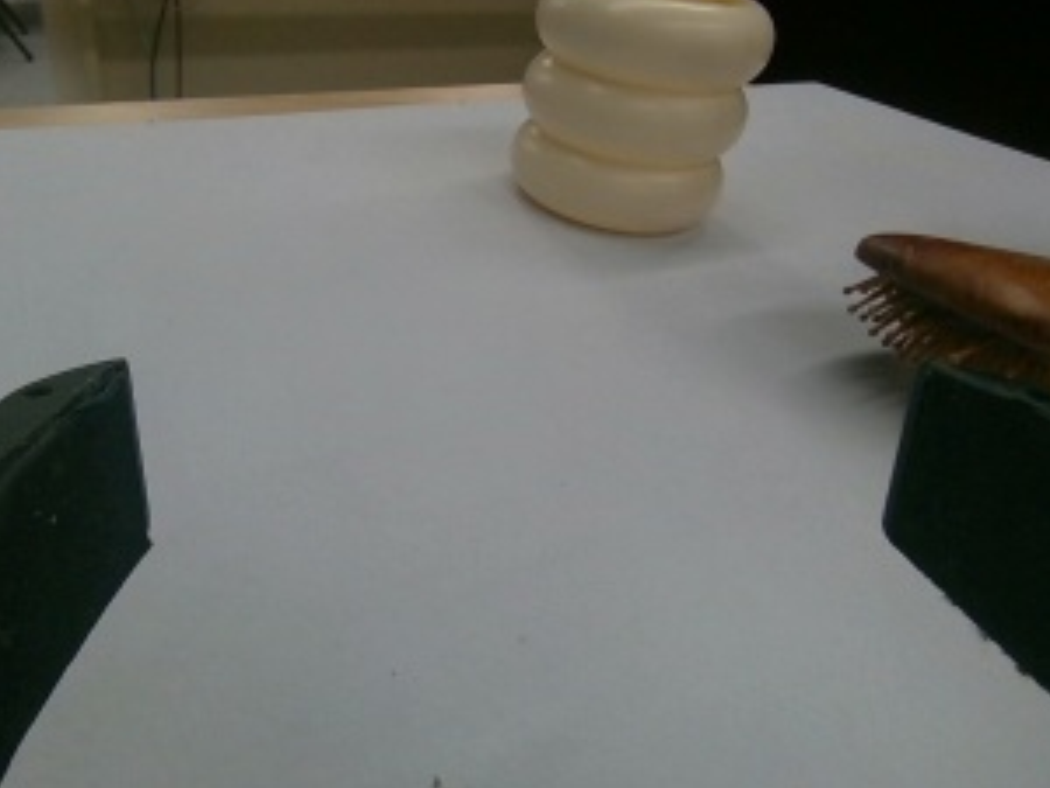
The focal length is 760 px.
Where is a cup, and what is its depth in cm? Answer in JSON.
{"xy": [638, 99], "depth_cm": 31.6}
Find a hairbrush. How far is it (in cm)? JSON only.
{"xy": [1034, 313], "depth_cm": 22.7}
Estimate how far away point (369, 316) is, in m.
0.27
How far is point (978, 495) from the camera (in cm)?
8.1
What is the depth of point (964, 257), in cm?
24.9
